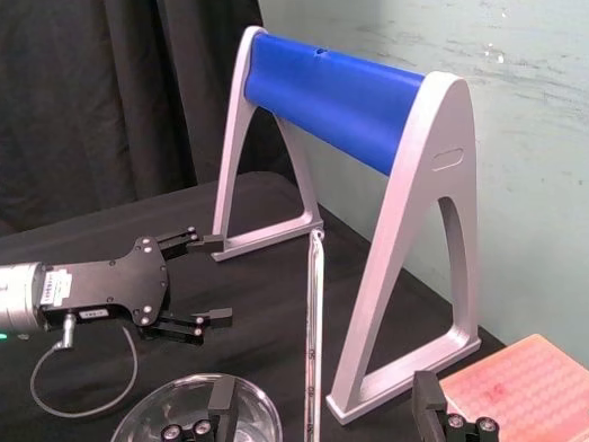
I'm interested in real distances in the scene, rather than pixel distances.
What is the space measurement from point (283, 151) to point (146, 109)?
353 millimetres

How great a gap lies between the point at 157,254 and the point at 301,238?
26.8 centimetres

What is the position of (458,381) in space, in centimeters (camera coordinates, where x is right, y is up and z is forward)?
(12.8, -12.5, 33.9)

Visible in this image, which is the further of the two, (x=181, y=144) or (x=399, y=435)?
(x=181, y=144)

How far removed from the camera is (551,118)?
1.982 ft

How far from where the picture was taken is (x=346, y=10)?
943 mm

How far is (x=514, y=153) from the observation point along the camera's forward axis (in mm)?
674

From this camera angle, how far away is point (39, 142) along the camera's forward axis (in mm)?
1134

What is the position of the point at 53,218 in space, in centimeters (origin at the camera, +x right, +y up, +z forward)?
(-66.8, 0.7, 123.0)

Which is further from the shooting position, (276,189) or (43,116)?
(43,116)

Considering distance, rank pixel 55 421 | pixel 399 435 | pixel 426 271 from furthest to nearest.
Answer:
pixel 426 271 > pixel 55 421 > pixel 399 435

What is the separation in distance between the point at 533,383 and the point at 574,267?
38.3cm

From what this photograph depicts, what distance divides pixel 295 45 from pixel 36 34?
2.908ft

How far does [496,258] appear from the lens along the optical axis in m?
0.769

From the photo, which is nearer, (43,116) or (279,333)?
(279,333)

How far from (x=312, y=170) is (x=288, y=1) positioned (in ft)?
1.470

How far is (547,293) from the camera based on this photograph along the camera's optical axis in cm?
69.3

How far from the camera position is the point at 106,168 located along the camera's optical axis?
3.705ft

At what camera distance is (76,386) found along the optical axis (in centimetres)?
41.9

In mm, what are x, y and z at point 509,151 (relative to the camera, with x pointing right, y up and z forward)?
(332, 107, 681)

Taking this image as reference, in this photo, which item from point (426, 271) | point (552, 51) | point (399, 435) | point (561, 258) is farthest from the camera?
point (426, 271)

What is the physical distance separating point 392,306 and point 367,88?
0.266m

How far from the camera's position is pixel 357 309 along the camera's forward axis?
34.0 cm
